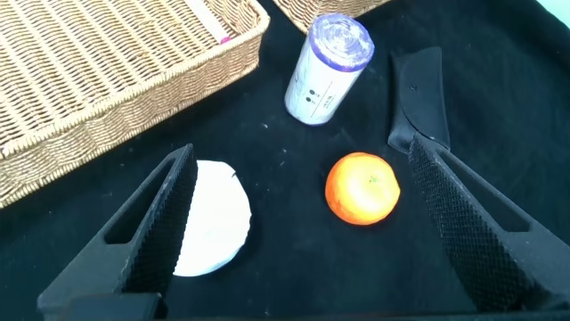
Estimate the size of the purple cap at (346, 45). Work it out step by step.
Actual span ≈ 6.1 cm
Endpoints: (311, 27), (370, 57)
Span in the image = √((370 - 311)² + (57 - 27)²) = 66 px
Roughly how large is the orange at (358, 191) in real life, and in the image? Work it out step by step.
Actual span ≈ 7.4 cm
Endpoints: (336, 214), (387, 163)
Span in the image = √((387 - 336)² + (214 - 163)²) = 72 px
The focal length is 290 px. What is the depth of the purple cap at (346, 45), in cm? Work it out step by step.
Distance = focal length × actual span / span in the image = 290 × 6.1 / 66 = 26.8 cm
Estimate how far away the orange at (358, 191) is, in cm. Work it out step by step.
Distance = focal length × actual span / span in the image = 290 × 7.4 / 72 = 29.8 cm
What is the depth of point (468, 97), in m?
0.436
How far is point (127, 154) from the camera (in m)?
0.290
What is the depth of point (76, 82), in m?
0.296
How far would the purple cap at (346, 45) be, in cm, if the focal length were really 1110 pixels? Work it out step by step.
Distance = focal length × actual span / span in the image = 1110 × 6.1 / 66 = 102.6 cm
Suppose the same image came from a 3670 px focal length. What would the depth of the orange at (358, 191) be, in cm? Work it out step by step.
Distance = focal length × actual span / span in the image = 3670 × 7.4 / 72 = 377.2 cm
